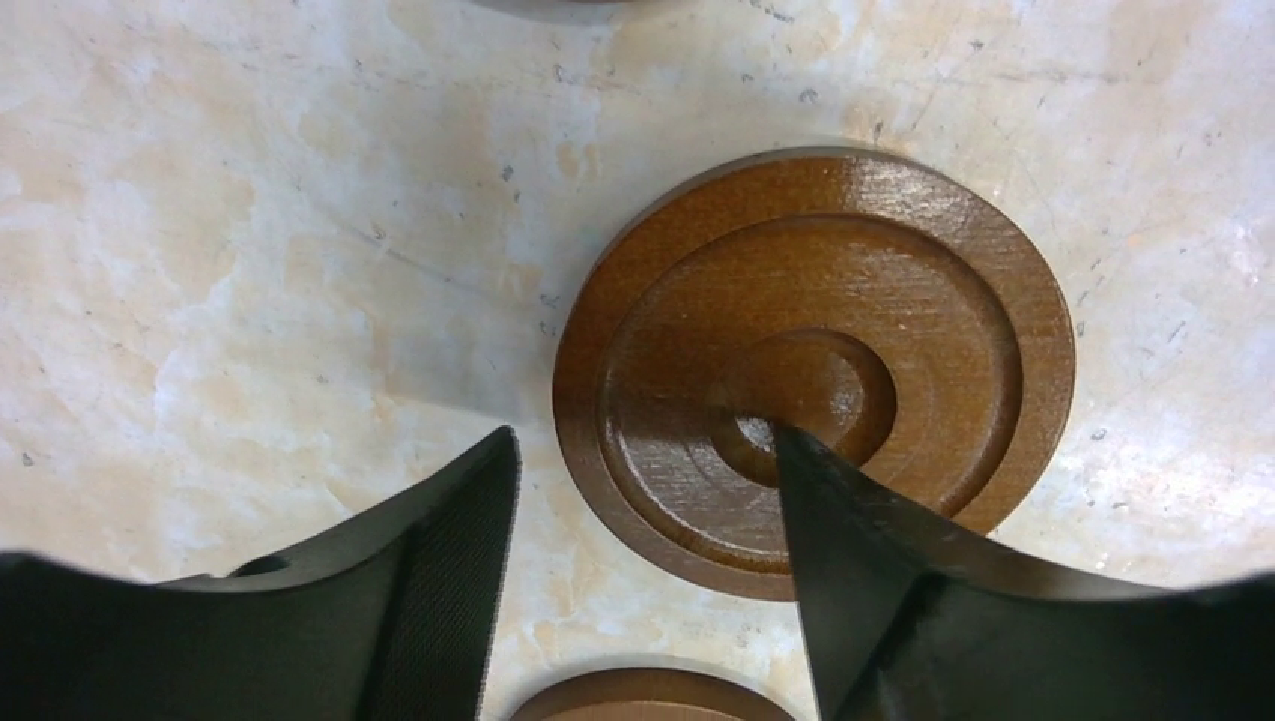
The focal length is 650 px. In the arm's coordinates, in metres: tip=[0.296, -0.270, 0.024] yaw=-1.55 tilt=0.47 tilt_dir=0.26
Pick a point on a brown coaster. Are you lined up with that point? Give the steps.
Brown coaster: at (842, 287)
Where the gripper would land: (648, 444)
Gap right in the image ≈ 0.039 m
Gap up in the image ≈ 0.039 m
Image right, in the arm's axes = (cos(yaw), sin(yaw)) = (cos(-1.55), sin(-1.55)) = (0.021, -1.000)
Image up, in the arm's axes = (-sin(yaw), cos(yaw)) = (1.000, 0.021)
Move = gap right · image right + gap up · image up = 0.039 · (0.021, -1.000) + 0.039 · (1.000, 0.021) = (0.040, -0.038) m
Goal = tip + move = (0.296, -0.270) + (0.040, -0.038) = (0.336, -0.308) m
Distance to move = √(0.040² + (-0.038)²) = 0.055 m
Lined up (within 0.02 m)? 0.055 ≥ 0.02, so no
